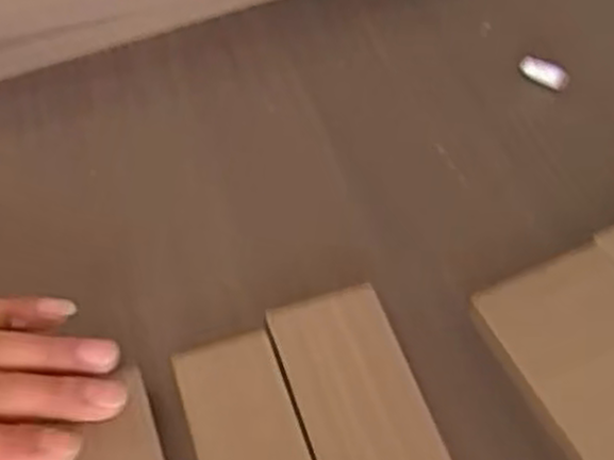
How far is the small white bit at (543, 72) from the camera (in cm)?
54.3
